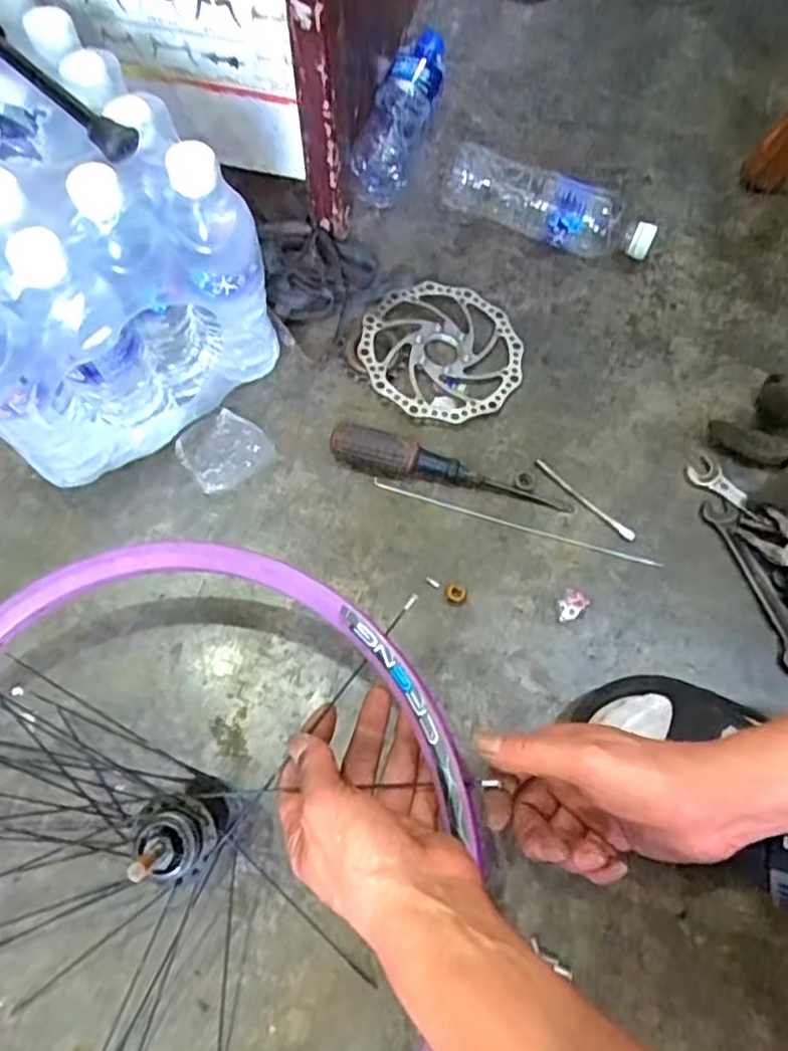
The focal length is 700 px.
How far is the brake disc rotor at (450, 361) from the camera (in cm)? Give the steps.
Edge pixels: (356, 353), (524, 353)
True size across the line of sight ≈ 15.7 cm
Size in pixels = 524 - 356 = 168 px
Distance = focal length · true size / size in pixels = 700 · 15.7 / 168 = 65.4 cm
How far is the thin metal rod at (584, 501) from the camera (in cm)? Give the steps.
Edge pixels: (534, 462), (634, 540)
True size across the line of sight ≈ 11.0 cm
Size in pixels = √((634 - 534)² + (540 - 462)²) = 127 px
Distance = focal length · true size / size in pixels = 700 · 11.0 / 127 = 60.6 cm
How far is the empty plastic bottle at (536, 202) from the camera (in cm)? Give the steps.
Edge pixels: (449, 171), (651, 246)
True size across the line of sight ≈ 21.5 cm
Size in pixels = √((651 - 449)² + (246 - 171)²) = 215 px
Distance = focal length · true size / size in pixels = 700 · 21.5 / 215 = 70.0 cm
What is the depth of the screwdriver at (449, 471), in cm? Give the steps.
Edge pixels: (329, 439), (570, 510)
True size across the line of sight ≈ 21.5 cm
Size in pixels = √((570 - 329)² + (510 - 439)²) = 251 px
Distance = focal length · true size / size in pixels = 700 · 21.5 / 251 = 60.0 cm
